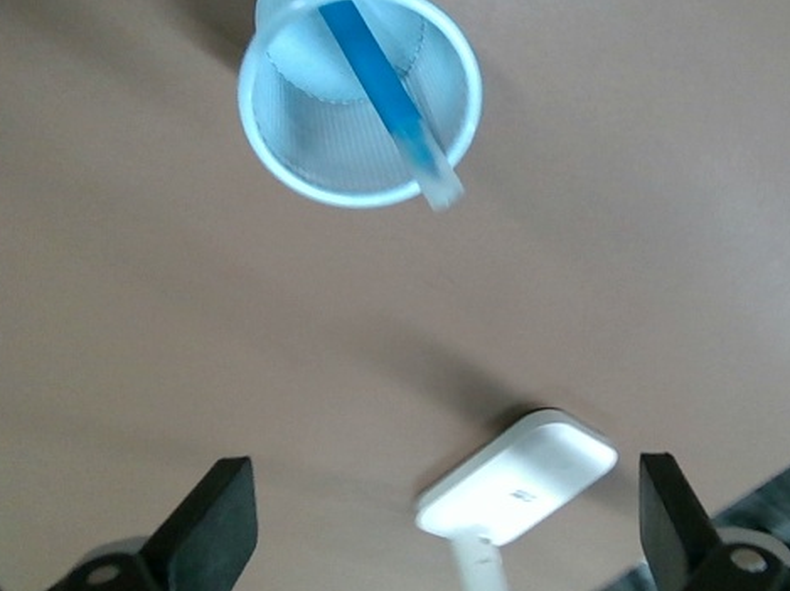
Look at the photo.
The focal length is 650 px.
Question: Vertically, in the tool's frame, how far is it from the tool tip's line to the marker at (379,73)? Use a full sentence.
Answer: In the wrist camera image, the vertical offset of the marker at (379,73) from the gripper's pointing line is 11.1 centimetres up.

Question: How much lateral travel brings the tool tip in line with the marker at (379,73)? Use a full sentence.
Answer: The lateral shift required before the jaws line up with the marker at (379,73) is 3.4 centimetres left.

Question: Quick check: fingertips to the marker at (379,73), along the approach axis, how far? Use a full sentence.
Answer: Along the gripper's pointing direction, the marker at (379,73) lies ahead of the fingertips by 11.8 centimetres.

